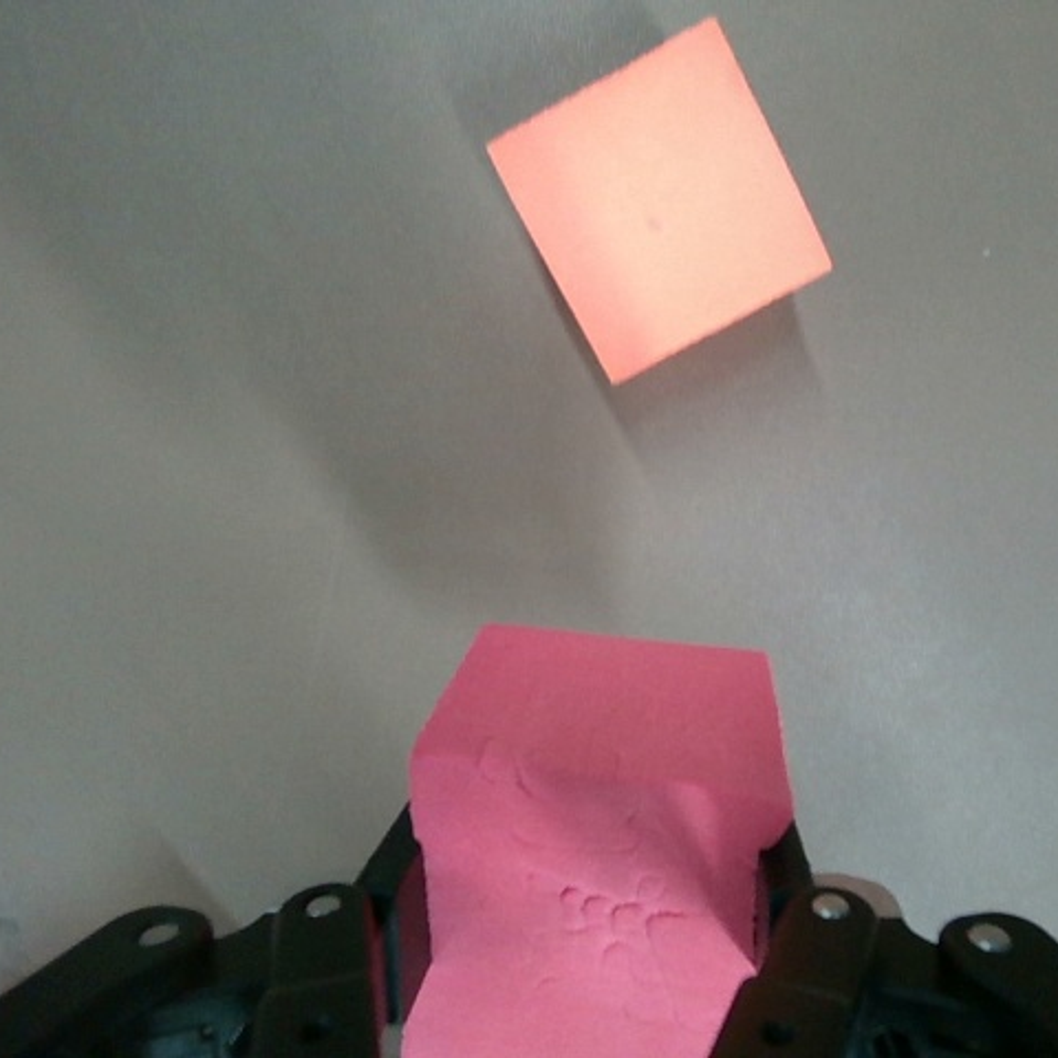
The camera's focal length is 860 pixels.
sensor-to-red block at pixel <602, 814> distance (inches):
5.1
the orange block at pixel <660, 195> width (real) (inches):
2.3
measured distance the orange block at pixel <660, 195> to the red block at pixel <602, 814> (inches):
5.4
